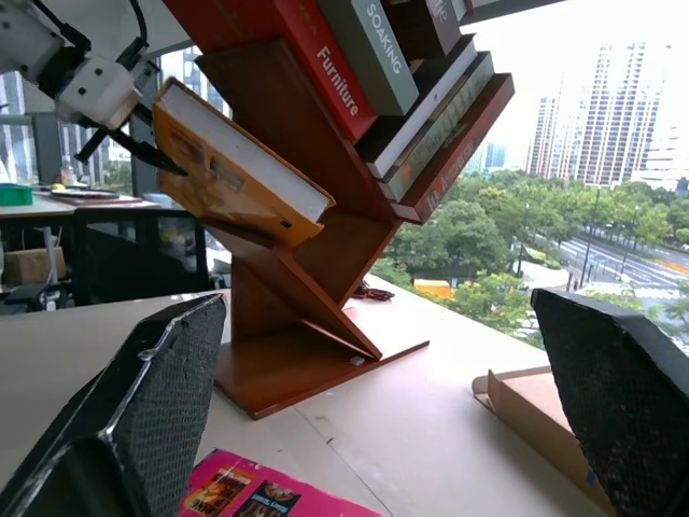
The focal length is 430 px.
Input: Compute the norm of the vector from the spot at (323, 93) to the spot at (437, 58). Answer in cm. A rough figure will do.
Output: About 16 cm, straight-line.
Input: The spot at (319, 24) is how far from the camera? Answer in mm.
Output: Close to 362 mm.
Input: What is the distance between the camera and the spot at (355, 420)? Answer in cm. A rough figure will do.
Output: 44 cm from the camera.
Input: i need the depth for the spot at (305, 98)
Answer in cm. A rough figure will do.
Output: 40 cm or so.
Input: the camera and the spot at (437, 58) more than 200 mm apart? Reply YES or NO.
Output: YES
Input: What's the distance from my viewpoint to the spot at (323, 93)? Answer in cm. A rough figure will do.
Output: It's about 39 cm away.
